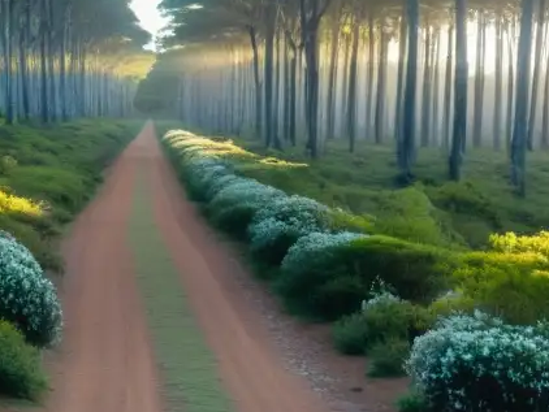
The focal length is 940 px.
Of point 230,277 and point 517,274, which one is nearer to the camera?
point 517,274

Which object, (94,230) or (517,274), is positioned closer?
(517,274)

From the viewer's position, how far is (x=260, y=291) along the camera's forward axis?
16433 millimetres

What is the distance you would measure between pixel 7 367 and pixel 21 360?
0.77 feet

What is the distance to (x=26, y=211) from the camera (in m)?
21.1

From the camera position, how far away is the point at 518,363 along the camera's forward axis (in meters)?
8.74

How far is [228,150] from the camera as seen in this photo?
41944 mm

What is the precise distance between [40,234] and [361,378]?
35.8 feet

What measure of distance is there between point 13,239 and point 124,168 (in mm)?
27470

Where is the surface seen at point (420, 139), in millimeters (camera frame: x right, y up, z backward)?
(9769, 4461, -64627)

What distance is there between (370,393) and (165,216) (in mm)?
15896

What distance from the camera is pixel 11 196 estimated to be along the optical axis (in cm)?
2234

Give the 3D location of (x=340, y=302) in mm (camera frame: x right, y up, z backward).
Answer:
(976, -1460, -14361)

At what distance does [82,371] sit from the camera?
10879 mm

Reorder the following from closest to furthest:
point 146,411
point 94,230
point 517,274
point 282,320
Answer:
point 146,411
point 517,274
point 282,320
point 94,230

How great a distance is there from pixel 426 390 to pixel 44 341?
506 centimetres

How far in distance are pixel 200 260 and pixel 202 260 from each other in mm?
27

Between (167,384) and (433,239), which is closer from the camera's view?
(167,384)

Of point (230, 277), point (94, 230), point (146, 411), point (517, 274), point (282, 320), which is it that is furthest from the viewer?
point (94, 230)

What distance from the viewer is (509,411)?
8763mm

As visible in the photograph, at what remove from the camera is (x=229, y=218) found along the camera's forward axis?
74.3 feet

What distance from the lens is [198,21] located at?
64.5 meters

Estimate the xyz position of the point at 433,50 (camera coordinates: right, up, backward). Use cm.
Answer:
(1106, 1094, -6735)
